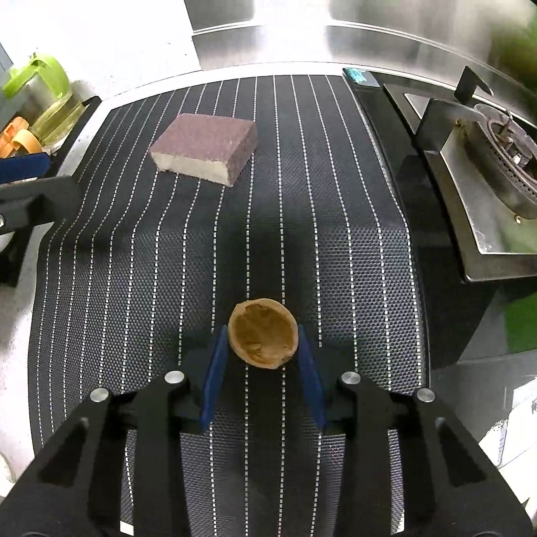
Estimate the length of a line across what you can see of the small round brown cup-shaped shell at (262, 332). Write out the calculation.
Physical size ≈ 3.4 cm
Edge pixels: (262, 298), (262, 367)
Apparent size = 367 - 298 = 69 px
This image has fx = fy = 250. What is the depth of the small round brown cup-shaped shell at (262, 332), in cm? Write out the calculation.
Depth = focal length · physical size / apparent size = 250 · 3.4 / 69 = 12.3 cm
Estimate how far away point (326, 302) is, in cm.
13.9
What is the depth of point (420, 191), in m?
0.15
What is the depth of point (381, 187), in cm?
16.1
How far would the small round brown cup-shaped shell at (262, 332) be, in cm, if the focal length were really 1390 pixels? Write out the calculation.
Depth = focal length · physical size / apparent size = 1390 · 3.4 / 69 = 68.5 cm
